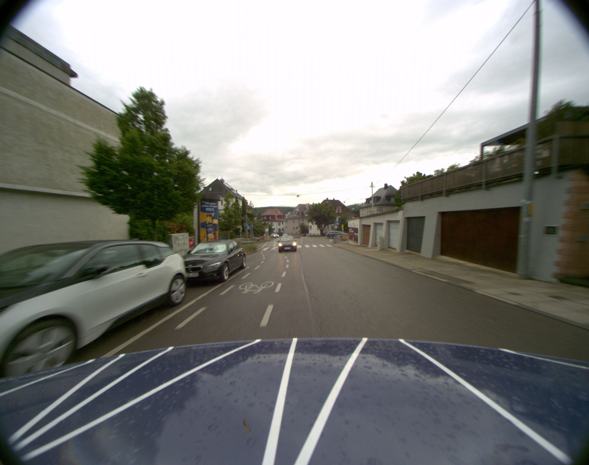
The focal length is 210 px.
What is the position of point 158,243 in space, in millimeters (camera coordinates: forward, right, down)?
(12836, -8504, 560)

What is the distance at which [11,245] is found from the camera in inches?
257

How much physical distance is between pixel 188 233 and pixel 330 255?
11461 millimetres

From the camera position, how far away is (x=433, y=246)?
420 inches

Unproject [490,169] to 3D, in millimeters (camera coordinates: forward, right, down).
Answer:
(7445, 7000, -2358)

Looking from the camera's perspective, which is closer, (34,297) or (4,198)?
(34,297)

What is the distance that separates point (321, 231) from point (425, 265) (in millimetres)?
61790

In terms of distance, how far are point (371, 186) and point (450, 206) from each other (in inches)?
1019

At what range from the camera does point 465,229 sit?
9098 mm

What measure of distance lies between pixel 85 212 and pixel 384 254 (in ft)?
54.6

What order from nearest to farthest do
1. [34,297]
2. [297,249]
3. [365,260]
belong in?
[34,297]
[365,260]
[297,249]

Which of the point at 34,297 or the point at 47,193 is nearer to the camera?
the point at 34,297

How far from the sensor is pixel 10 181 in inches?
252

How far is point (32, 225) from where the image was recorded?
7071mm

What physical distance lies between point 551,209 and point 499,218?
1.78 metres

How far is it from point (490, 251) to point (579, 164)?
346 cm

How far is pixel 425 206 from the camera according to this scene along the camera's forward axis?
38.4 feet

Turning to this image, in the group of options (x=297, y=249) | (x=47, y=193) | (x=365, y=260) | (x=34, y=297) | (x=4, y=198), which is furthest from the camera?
(x=297, y=249)

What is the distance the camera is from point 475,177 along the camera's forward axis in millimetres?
8090

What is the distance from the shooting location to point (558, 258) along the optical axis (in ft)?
18.0

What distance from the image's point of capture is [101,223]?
9.51 metres

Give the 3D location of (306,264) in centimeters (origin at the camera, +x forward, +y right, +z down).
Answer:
(1115, 59, 158)
